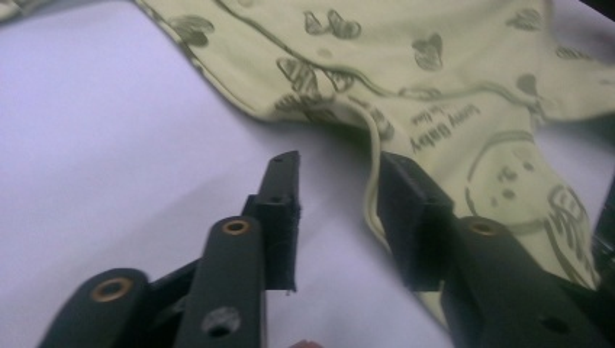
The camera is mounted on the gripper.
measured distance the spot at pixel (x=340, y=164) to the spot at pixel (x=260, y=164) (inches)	1.5
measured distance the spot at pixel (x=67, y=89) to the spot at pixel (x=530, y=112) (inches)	10.3
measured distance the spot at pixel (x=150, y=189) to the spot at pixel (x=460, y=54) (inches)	8.5
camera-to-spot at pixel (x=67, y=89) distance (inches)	5.6
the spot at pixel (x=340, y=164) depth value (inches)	6.1
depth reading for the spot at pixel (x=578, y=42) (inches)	10.5
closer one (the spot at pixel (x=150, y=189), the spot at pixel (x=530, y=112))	spot at pixel (x=150, y=189)
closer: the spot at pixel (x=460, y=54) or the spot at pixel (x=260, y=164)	spot at pixel (x=260, y=164)
